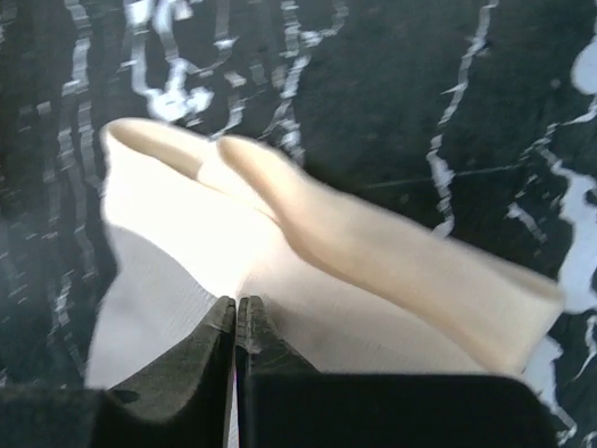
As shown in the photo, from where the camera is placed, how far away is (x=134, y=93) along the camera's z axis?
169mm

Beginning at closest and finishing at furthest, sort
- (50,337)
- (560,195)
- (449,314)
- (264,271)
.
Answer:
(560,195), (449,314), (264,271), (50,337)

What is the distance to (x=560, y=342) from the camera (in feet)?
0.430

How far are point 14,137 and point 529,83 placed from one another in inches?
7.82

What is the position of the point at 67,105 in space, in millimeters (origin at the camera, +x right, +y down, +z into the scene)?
(-89, -46, 186)

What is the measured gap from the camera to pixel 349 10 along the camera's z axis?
128mm

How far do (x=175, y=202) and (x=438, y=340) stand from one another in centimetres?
9.8

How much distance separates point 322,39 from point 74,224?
13.8 centimetres

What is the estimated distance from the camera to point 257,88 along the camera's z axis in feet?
0.481

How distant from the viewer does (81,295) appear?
0.735 feet

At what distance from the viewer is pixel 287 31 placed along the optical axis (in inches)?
5.39

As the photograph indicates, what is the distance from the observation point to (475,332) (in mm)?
140

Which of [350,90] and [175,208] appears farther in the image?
[175,208]

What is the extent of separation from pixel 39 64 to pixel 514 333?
7.45 inches

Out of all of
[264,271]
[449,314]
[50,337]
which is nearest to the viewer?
[449,314]

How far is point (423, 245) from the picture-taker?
13.8 cm

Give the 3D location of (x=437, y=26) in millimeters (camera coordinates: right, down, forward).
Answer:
(32, -46, 120)

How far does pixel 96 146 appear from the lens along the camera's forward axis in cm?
18.6

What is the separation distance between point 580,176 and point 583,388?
57 millimetres

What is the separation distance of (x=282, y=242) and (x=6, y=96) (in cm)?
14.0

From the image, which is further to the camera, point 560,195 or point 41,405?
point 560,195

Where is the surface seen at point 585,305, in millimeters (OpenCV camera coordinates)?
(70, 20, 125)

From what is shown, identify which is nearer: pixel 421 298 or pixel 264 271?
pixel 421 298
